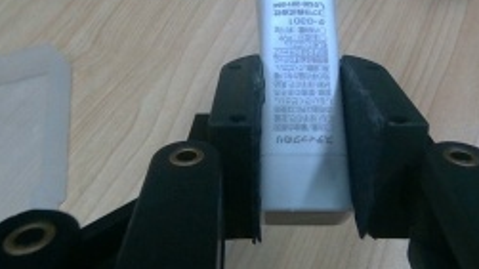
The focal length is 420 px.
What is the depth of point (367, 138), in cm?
8.1
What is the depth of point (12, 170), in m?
0.187
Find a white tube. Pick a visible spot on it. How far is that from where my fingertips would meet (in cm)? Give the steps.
Where the fingertips would meet: at (296, 106), depth ≈ 11.4 cm
White tube: at (298, 41), depth ≈ 10.2 cm
Ahead = object depth - fingertip depth = 10.2 - 11.4 = -1.2 cm
Right of the fingertips ≈ 0.0 cm
Down from the fingertips ≈ -1.7 cm
Distance = √(ahead² + right² + down²) = √((-1.2)² + 0.0² + (-1.7)²) = 2.1 cm
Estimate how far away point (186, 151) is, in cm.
7.5
